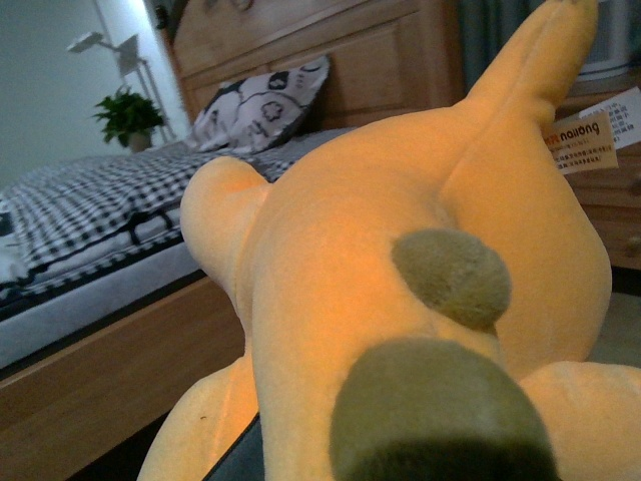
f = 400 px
(1) Which is nearer in depth, pixel (x=212, y=185) or pixel (x=329, y=38)?
Solution: The closer one is pixel (x=212, y=185).
(2) Estimate the true distance between pixel (x=432, y=432) and pixel (x=453, y=110).
Solution: The distance is about 119 mm.
(3) So how much further back is pixel (x=362, y=94) than pixel (x=292, y=414), then?
Solution: It's 972 mm deeper.
(4) So how far away from us is pixel (x=453, y=110) in this picture?
Solution: Somewhere near 139 mm.
(5) Let me know how far beyond pixel (x=432, y=432) pixel (x=154, y=241) sits along the viewing direction.
Solution: by 596 mm
(6) What's the spatial distance between pixel (x=329, y=38) and pixel (x=212, y=185)?
Solution: I'd say 1019 mm.
(7) How far is pixel (x=154, y=241) from pixel (x=292, y=414)?
Solution: Estimated: 643 mm.
